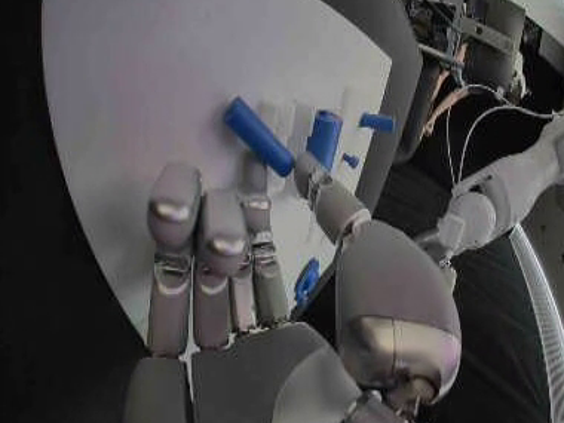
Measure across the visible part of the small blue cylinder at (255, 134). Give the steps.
Real span ~ 5.0 cm
Opposite edges: (229, 106), (290, 170)
Apparent span = sqrt((290 - 229)**2 + (170 - 106)**2) = 88 px
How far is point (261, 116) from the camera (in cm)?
12.6
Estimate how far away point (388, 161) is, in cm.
60.4
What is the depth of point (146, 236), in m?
0.094
